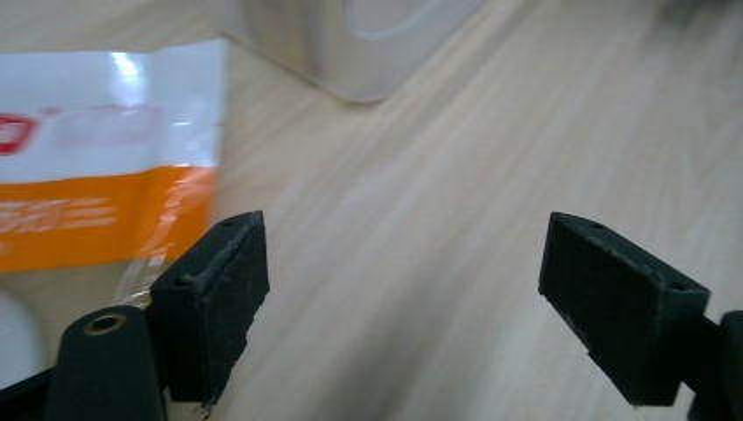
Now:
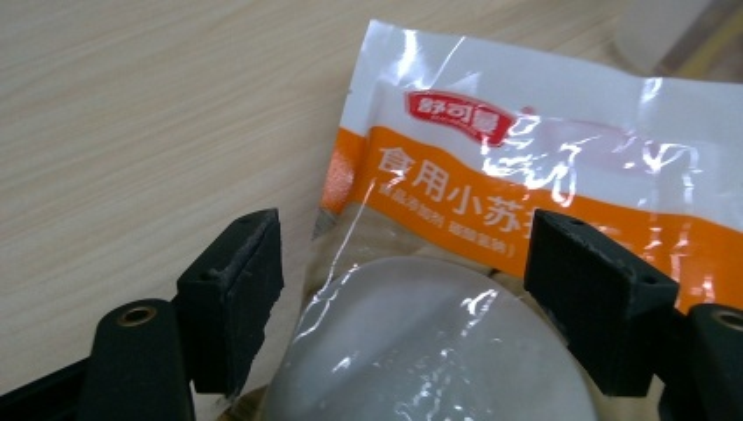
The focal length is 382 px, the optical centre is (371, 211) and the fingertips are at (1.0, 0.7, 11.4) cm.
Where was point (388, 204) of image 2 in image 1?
out of view
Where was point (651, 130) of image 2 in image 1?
[151, 99]
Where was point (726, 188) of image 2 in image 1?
[199, 132]
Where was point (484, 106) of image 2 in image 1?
[4, 117]
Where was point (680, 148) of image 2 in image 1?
[169, 108]
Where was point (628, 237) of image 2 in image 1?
[116, 201]
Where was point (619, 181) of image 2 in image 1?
[116, 153]
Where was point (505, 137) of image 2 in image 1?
[25, 142]
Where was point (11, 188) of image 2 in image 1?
out of view
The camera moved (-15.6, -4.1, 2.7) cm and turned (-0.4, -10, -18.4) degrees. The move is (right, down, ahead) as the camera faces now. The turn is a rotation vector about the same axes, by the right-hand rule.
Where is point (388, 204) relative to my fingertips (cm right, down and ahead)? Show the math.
Match in image 1: out of view, so can't triangulate
Depth ~ 13.2 cm
Right of the camera = (x - centre x) * depth / focal length = (388 - 371) * 13.2 / 382 = 0.6 cm
Down from the camera = (y - centre y) * depth / focal length = (204 - 211) * 13.2 / 382 = -0.2 cm
From the fingertips = (right, down, depth) - fingertips = (0.6, -0.2, 13.2) - (1.0, 0.7, 11.4) = (-0.4, -0.9, 1.8) cm
Between the fingers? no
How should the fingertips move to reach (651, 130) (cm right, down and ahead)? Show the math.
Match in image 1: (151, 99)
Lens distortion: small
Without the rotation = (151, 99) rotated by (0.4, 10, 18.4) degrees = (273, 55)
Shift in x = 273 - 651 = -378 px
Pixels from centre = 273 - 371 = -98 px
Depth = (focal length * move right - pixels from centre * move ahead) / shift = (382 * (-15.6) - (-98) * 2.7) / (-378) = (-5959.2 - (-264.6)) / (-378) = -5694.6 / (-378) = 15.1 cm
Right of the camera = (x - centre x) * depth / focal length = (651 - 371) * 15.1 / 382 = 11.1 cm
Down from the camera = (y - centre y) * depth / focal length = (130 - 211) * 15.1 / 382 = -3.2 cm
From the fingertips = (right, down, depth) - fingertips = (11.1, -3.2, 15.1) - (1.0, 0.7, 11.4) = (10.1, -3.9, 3.7) cm
Between the fingers? no
